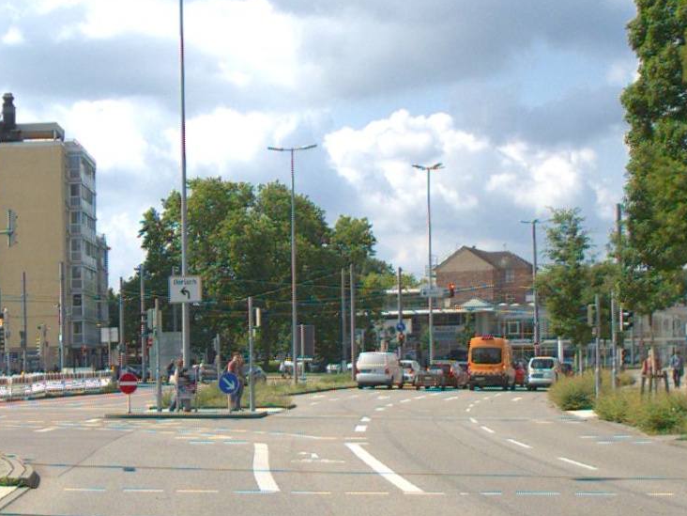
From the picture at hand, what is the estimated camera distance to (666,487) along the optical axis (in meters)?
19.7

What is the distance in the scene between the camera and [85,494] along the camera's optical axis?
17873 millimetres

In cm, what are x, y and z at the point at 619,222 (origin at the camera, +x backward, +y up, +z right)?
(-3811, 79, 665)

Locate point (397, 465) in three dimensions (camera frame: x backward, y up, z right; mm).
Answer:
(-23903, -3098, 839)

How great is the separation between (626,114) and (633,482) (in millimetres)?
41149

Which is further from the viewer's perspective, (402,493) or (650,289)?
(650,289)

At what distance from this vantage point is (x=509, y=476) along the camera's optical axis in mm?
21630

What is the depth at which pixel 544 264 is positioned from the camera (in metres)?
56.7

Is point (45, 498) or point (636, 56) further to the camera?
point (636, 56)

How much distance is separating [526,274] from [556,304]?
5.19 feet

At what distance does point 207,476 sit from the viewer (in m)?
21.1

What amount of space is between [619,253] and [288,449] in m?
13.1

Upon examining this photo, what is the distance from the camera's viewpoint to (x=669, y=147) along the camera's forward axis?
5486 centimetres

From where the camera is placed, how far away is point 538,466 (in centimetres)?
2370

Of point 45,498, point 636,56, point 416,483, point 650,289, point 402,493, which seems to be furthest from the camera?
point 636,56

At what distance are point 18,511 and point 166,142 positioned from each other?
96.4ft

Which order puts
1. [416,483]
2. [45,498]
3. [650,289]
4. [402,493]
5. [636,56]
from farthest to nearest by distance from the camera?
[636,56] > [650,289] > [416,483] > [402,493] > [45,498]

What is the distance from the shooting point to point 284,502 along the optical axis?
17242mm

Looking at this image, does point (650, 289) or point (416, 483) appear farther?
point (650, 289)

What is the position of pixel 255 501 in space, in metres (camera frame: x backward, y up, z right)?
(-17.30, -2.65, -1.00)

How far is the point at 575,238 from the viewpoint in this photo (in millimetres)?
57225

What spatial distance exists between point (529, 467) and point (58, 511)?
32.3 feet

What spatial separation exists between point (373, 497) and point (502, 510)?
6.62 ft
